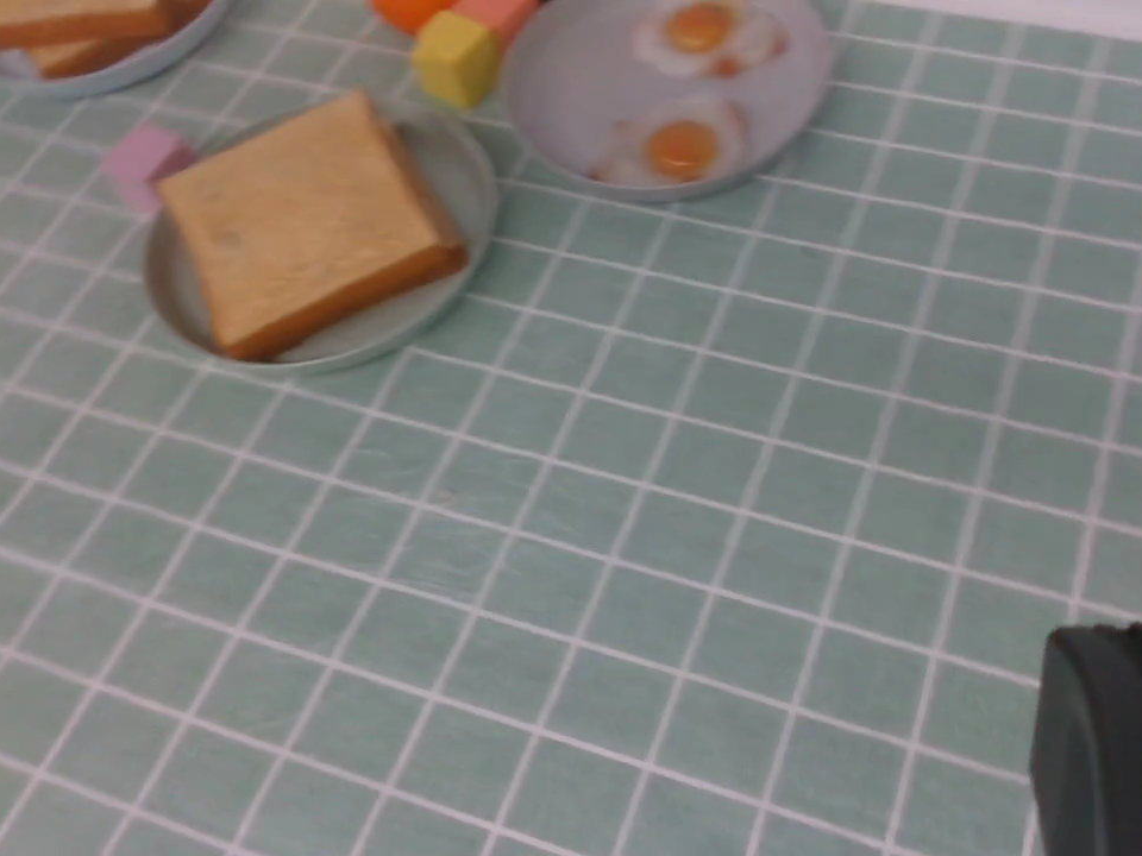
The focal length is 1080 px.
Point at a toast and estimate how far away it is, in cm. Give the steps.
Location: (317, 227)
Opposite edges: (198, 277), (419, 173)
Span in pixels = √((419 − 198)² + (277 − 173)²) = 244 px
Actual span ≈ 12.0 cm
Distance = focal length × actual span / span in pixels = 1080 × 12.0 / 244 = 53.1 cm
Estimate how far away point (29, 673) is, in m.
0.474
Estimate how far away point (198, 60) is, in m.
0.688
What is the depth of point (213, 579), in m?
0.489
